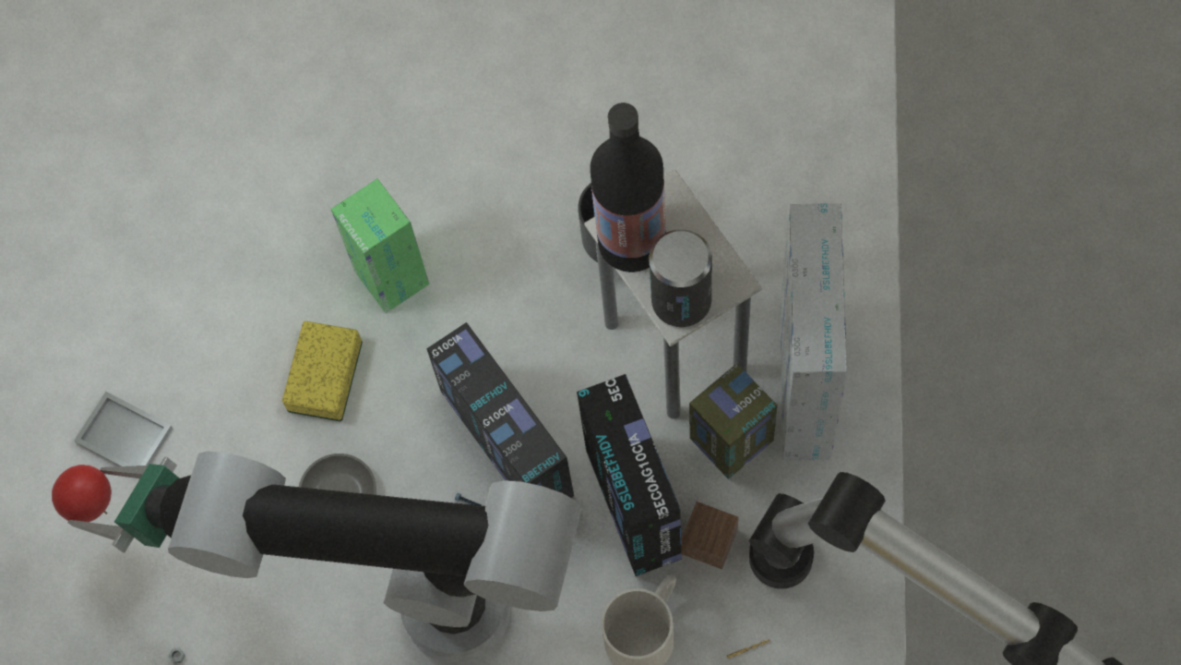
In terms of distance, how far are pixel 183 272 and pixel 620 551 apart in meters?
0.664

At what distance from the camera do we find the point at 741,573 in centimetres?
251.6

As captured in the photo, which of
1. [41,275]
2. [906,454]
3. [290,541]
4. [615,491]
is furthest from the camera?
[906,454]

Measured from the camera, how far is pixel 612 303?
2558mm

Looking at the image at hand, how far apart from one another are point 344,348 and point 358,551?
1.580 feet

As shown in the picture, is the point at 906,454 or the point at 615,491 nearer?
the point at 615,491

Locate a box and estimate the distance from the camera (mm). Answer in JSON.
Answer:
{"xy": [497, 413], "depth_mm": 2445}

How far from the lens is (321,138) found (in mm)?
2753

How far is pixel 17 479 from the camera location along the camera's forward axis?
2.602 meters

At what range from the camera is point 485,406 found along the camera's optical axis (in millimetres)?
2449

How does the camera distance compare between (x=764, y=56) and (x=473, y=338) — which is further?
(x=764, y=56)

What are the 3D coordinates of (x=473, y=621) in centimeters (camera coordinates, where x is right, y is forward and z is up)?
(-13.4, 245.6, -33.2)

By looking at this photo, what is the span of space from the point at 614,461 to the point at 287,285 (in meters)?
0.559

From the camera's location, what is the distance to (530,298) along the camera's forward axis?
265.7cm

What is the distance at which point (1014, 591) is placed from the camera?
329.8 cm

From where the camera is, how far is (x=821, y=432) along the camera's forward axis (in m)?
2.468

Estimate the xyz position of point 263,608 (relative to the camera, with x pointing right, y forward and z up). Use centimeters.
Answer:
(-38.8, 252.8, -32.6)

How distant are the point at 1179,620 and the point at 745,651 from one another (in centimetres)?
107.5

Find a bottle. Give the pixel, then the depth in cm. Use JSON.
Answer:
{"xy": [627, 192], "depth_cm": 217.3}
